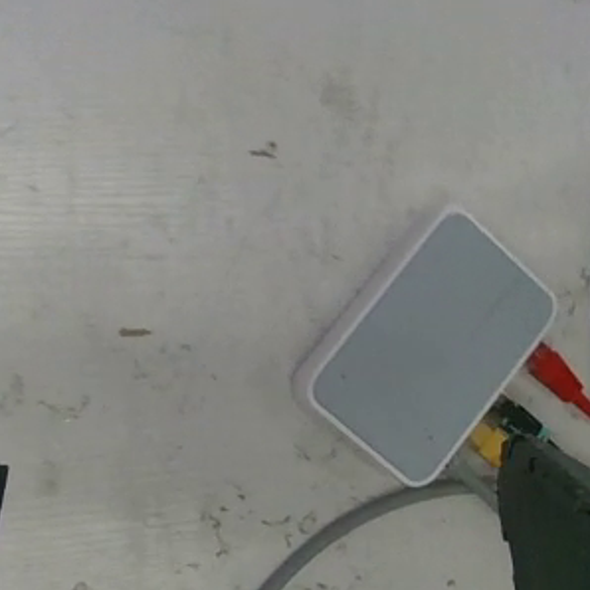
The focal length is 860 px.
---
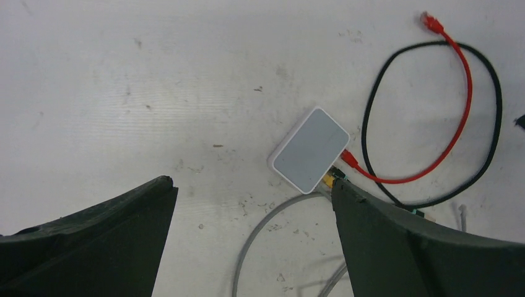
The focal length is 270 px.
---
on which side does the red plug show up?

right

